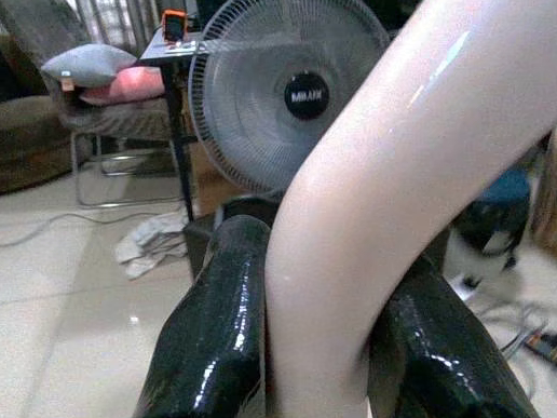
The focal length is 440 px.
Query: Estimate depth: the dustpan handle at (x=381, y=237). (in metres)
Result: About 0.062 m
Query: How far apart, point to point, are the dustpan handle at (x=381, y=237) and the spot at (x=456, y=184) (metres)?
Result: About 0.013 m
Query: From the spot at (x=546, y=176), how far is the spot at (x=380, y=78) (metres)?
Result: About 1.365 m
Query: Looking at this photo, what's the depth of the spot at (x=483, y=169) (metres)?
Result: About 0.062 m
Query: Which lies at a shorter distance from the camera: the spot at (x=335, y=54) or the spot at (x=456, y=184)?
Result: The spot at (x=456, y=184)
